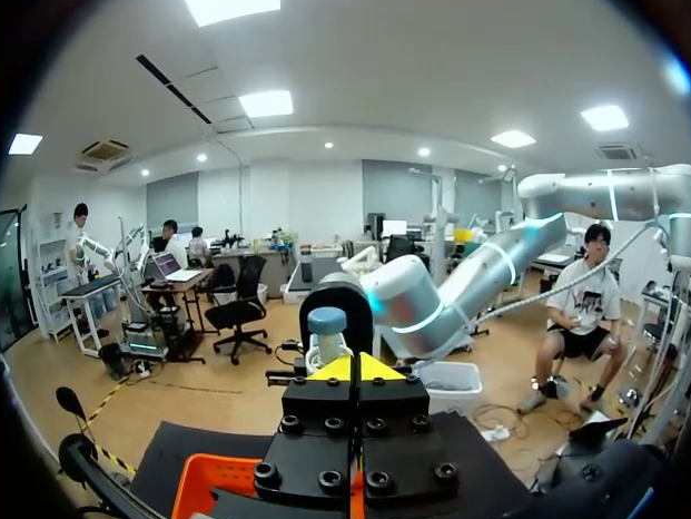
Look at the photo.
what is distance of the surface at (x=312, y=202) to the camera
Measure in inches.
~190 in
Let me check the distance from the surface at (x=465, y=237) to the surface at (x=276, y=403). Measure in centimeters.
~410 cm
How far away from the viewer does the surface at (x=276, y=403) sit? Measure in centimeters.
~136 cm
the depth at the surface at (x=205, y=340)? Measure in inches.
~84 in
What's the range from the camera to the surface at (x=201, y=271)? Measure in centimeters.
~209 cm
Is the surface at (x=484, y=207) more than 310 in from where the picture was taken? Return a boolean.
false
